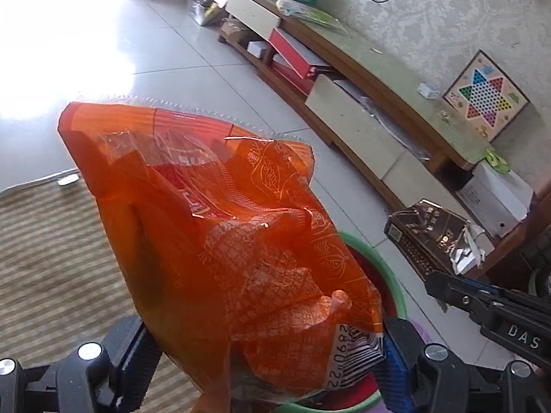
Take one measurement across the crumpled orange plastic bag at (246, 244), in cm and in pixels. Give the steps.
True size ≈ 6.7 cm
Opposite edges: (128, 290), (327, 213)
Size in pixels = √((327 − 128)² + (290 − 213)²) = 213 px
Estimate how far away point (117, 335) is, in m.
0.08
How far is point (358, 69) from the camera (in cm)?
106.8
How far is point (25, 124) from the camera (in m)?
0.92
